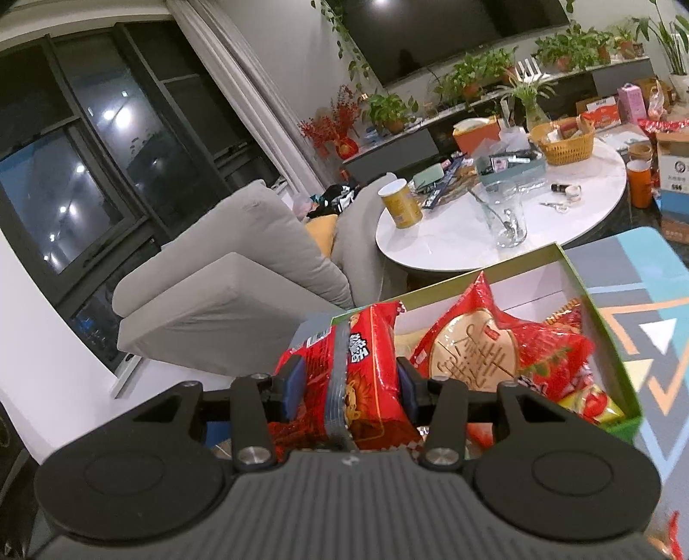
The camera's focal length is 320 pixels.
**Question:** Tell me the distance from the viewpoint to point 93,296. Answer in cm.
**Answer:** Approximately 97.0 centimeters.

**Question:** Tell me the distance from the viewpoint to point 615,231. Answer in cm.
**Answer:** Approximately 49.3 centimeters.

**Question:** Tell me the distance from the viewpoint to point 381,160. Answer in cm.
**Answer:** Approximately 219.2 centimeters.

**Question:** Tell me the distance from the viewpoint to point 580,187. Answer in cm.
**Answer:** Approximately 56.1 centimeters.

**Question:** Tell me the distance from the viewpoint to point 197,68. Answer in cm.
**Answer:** Approximately 175.8 centimeters.

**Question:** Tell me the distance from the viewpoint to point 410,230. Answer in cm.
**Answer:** Approximately 84.9 centimeters.

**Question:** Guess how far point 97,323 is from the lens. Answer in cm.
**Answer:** Looks like 96.4 centimeters.

